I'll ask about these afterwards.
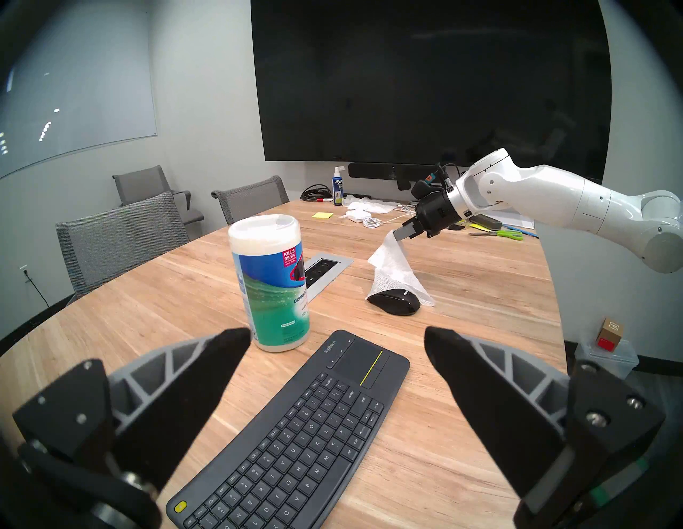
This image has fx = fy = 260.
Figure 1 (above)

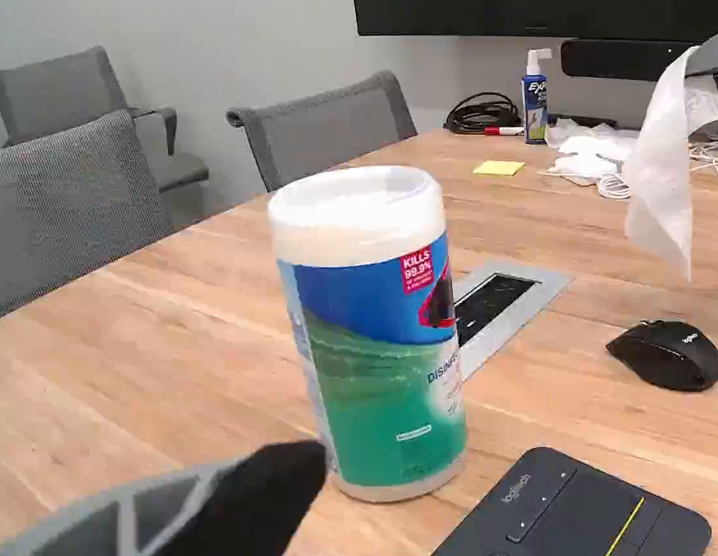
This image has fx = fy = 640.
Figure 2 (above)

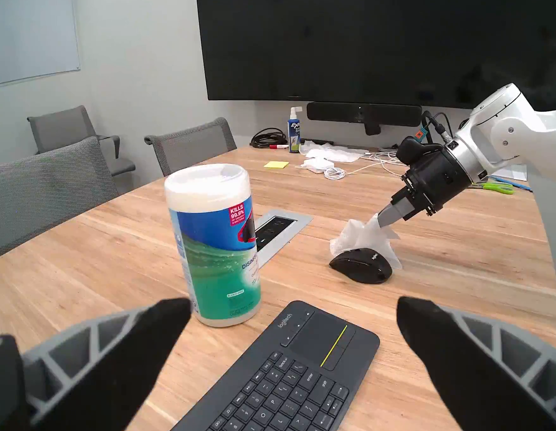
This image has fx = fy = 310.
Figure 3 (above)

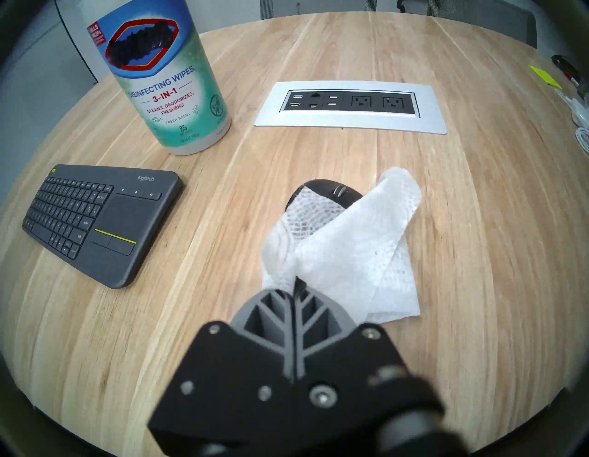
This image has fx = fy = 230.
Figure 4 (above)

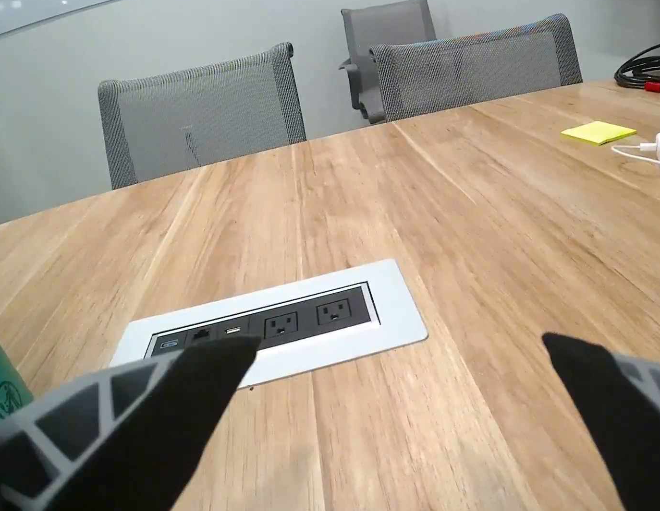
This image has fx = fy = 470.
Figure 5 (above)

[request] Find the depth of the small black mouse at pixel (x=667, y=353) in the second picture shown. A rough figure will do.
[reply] 485 mm
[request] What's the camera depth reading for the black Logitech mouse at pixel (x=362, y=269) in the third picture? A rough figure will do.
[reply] 503 mm
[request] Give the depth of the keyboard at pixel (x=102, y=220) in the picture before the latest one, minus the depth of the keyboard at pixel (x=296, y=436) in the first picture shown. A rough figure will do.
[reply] -56 mm
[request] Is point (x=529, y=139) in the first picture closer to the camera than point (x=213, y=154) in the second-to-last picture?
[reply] No
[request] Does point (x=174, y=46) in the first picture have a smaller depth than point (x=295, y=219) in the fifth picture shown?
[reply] No
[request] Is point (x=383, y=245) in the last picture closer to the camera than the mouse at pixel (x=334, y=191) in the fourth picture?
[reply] No
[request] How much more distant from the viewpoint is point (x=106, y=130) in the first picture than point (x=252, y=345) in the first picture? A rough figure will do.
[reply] 1309 mm
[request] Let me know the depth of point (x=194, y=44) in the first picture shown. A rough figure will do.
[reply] 1565 mm
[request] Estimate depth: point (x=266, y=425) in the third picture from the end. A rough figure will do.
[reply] 287 mm
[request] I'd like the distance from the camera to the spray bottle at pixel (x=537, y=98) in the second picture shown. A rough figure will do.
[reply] 1239 mm
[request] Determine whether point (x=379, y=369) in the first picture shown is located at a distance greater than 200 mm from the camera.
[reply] Yes
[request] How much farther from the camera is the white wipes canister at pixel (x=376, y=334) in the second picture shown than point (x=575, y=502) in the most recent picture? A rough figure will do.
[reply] 184 mm
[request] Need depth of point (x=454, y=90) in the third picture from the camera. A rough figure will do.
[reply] 990 mm
